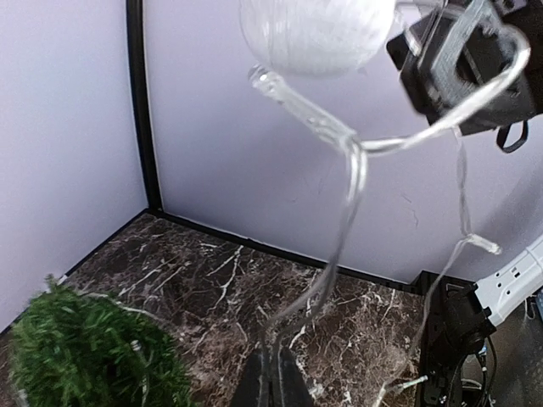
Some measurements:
- Distance (the surface at <23, 230>, the surface at <460, 324>): 764 mm
- the surface at <23, 230> distance to camera: 435 mm
- closer to viewer the surface at <247, 69> vs the surface at <357, 333>: the surface at <357, 333>
- deeper object, the surface at <350, 211> vs the surface at <376, 316>: the surface at <350, 211>
- the surface at <250, 391> depth (from camera): 65 mm
- distance from camera to the surface at <460, 324>: 316 mm
- distance from the surface at <350, 211> to the surface at <247, 69>: 353 mm
- est. distance the surface at <250, 391> to the surface at <357, 333>: 459 mm
